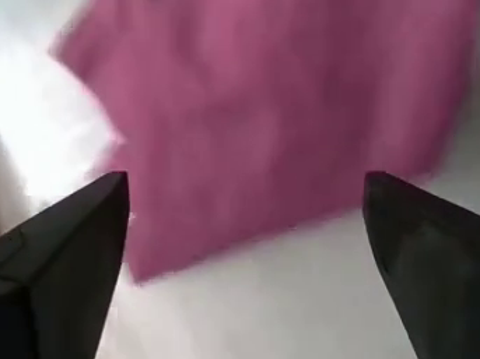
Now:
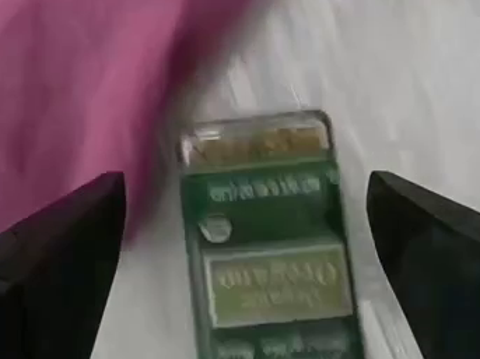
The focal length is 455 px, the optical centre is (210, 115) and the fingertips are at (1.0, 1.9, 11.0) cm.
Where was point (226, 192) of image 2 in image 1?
out of view
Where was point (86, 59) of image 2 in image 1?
out of view
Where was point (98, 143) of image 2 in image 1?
[407, 75]
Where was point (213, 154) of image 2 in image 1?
out of view
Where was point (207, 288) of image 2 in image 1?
out of view
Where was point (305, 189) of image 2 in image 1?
out of view
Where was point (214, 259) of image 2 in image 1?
out of view
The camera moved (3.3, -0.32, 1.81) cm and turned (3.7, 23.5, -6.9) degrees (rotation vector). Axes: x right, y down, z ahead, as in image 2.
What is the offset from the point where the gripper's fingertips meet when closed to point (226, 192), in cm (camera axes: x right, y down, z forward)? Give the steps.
Same point in image 1: out of view, so can't triangulate
Depth ~ 11.4 cm
Right of the camera = (x - centre x) * depth / focal length = (226 - 210) * 11.4 / 455 = 0.4 cm
Down from the camera = (y - centre y) * depth / focal length = (192 - 115) * 11.4 / 455 = 1.9 cm
From the fingertips = (right, down, depth) - fingertips = (0.4, 1.9, 11.4) - (1.0, 1.9, 11.0) = (-0.6, 0.0, 0.4) cm
Between the fingers? yes
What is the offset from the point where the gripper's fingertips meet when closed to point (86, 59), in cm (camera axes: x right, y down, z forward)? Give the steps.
Same point in image 1: out of view, so can't triangulate
Depth ~ 13.6 cm
Right of the camera = (x - centre x) * depth / focal length = (86 - 210) * 13.6 / 455 = -3.7 cm
Down from the camera = (y - centre y) * depth / focal length = (59 - 115) * 13.6 / 455 = -1.7 cm
From the fingertips = (right, down, depth) - fingertips = (-3.7, -1.7, 13.6) - (1.0, 1.9, 11.0) = (-4.7, -3.6, 2.6) cm
Between the fingers? no
